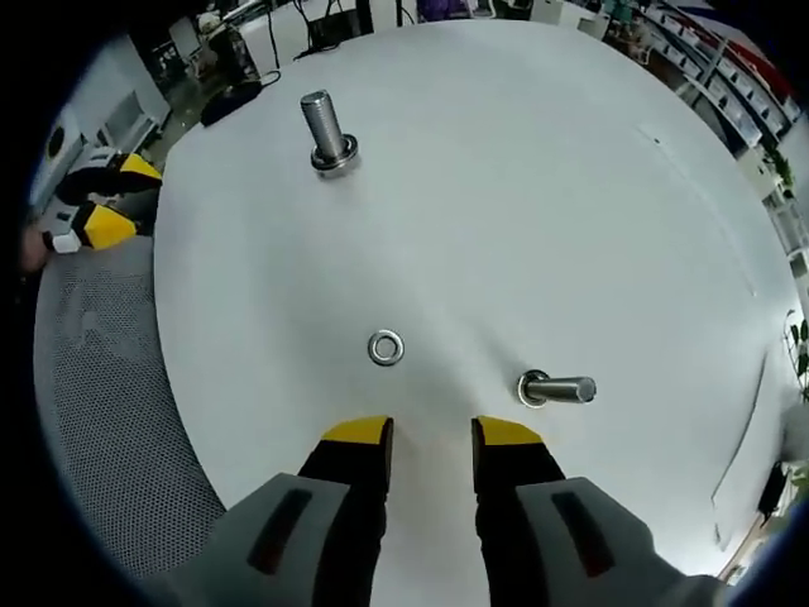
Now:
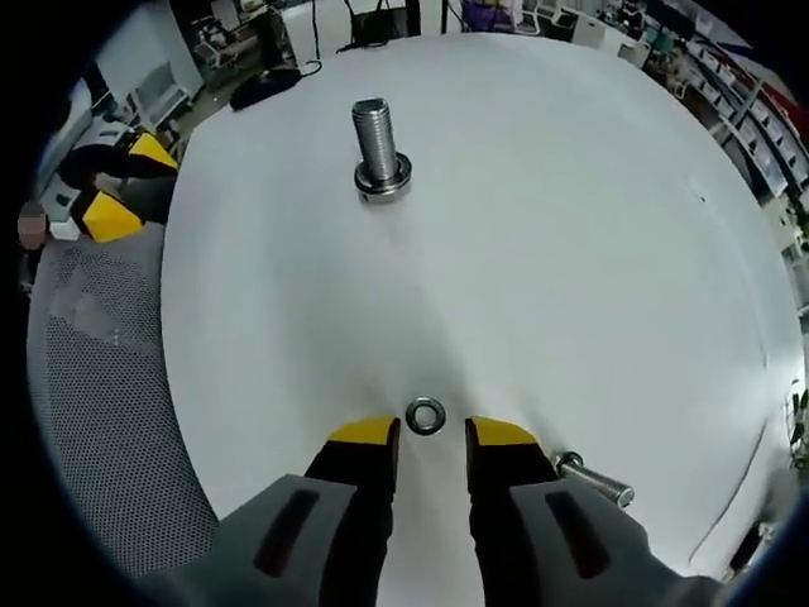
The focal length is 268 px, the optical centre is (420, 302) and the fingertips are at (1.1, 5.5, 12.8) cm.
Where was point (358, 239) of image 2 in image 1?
[318, 210]
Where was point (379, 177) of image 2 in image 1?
[330, 155]
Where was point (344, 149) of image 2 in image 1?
[302, 141]
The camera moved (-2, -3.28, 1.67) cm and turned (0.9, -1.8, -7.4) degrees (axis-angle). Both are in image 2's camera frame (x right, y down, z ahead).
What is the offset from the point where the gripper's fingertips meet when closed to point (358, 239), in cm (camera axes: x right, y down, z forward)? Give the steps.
Same point in image 1: (318, 210)
Lens distortion: too large to triangulate
Depth ≈ 15.6 cm
Right of the camera ≈ -3.8 cm
Down from the camera ≈ -3.8 cm
From the fingertips = (right, down, depth) - fingertips = (-3.8, -3.8, 15.6) - (1.1, 5.5, 12.8) = (-4.9, -9.3, 2.8) cm
Between the fingers? no
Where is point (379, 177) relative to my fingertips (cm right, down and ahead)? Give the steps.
Same point in image 1: (330, 155)
Lens distortion: too large to triangulate
Depth ≈ 14.8 cm
Right of the camera ≈ -2.5 cm
Down from the camera ≈ -7.6 cm
From the fingertips = (right, down, depth) - fingertips = (-2.5, -7.6, 14.8) - (1.1, 5.5, 12.8) = (-3.6, -13.1, 2.0) cm
Between the fingers? no
